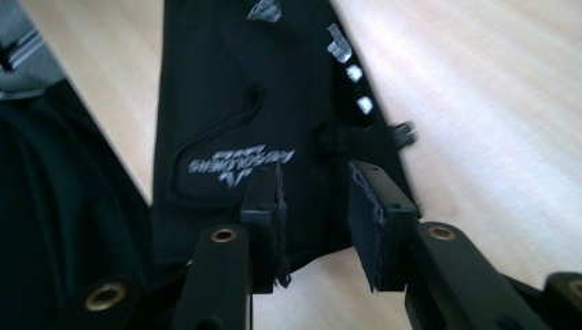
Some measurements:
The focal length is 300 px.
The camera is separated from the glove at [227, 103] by 0.152 m.
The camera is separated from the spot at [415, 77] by 0.156 m.
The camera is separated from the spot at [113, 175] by 0.214 m.
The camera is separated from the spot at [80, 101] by 0.257 m.
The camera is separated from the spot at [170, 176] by 0.141 m.
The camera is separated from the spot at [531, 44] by 0.148 m.
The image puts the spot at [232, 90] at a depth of 0.154 m.
